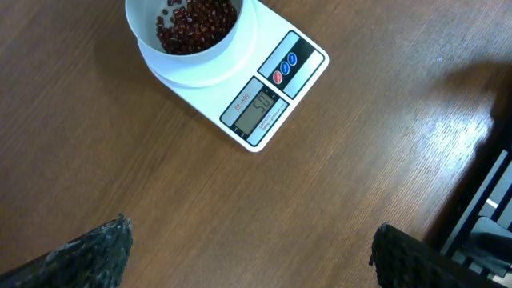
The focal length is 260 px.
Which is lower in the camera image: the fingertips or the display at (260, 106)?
The fingertips are lower in the camera image.
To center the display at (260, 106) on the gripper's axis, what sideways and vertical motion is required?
It's 0.2 in right and 1.0 in down in the gripper's frame.
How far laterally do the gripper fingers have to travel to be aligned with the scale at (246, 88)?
Should be 0.5 in left.
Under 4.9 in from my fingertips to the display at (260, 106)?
No.
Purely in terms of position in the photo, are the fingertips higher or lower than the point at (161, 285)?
In the photo, the fingertips appear higher than the point at (161, 285).
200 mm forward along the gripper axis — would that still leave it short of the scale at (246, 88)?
Yes.
